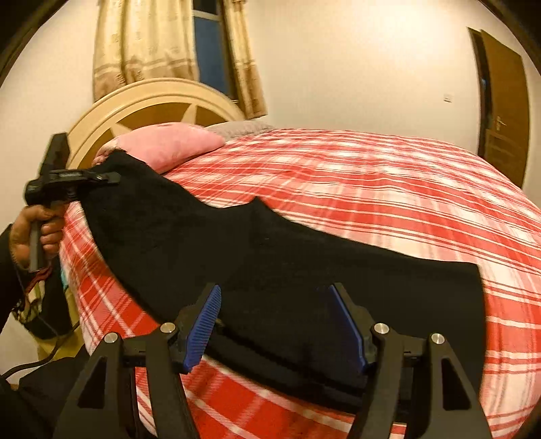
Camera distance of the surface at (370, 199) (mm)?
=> 352 millimetres.
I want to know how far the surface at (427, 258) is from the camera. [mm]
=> 196 millimetres.
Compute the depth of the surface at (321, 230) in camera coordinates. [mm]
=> 271 millimetres.
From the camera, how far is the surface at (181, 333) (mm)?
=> 71 millimetres.
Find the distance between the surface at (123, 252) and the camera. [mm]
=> 249 millimetres.
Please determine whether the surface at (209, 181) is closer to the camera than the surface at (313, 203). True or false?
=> False.
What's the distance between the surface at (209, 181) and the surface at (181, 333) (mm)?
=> 511 millimetres.
